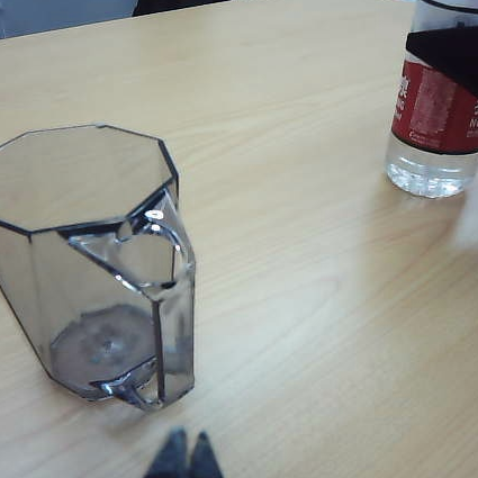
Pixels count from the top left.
Which way should I jog the tool to line it up with the bottle, left or right?
A) right
B) left
A
fingertips to the bottle, forward component along the tool axis only?
A) 18.7 cm
B) 27.0 cm
B
